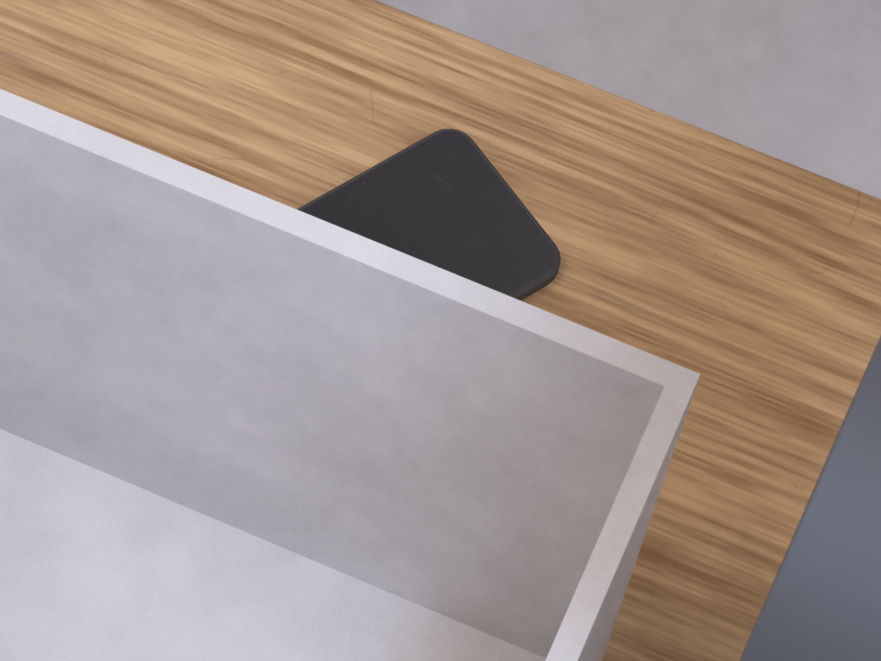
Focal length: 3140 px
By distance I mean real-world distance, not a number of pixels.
As the crow flies, the spot at pixel x=116, y=359 to the spot at pixel x=329, y=591 is 12.4 cm.
The distance from the camera to the spot at pixel x=116, y=359 exceeds that to the spot at pixel x=850, y=500 by 48.6 cm.
Between the spot at pixel x=761, y=98 and the spot at pixel x=372, y=571, the distance is 127.2 cm.
From the lens, the spot at pixel x=329, y=591 is about 107.1 cm away.
Relative to the camera, the spot at pixel x=761, y=98 sits at a depth of 228.4 cm.
Straight-line distance, the spot at pixel x=584, y=521 to the spot at pixel x=226, y=413: 12.3 cm.
From the viewpoint of this photo, the spot at pixel x=226, y=413 is 100.4 cm away.
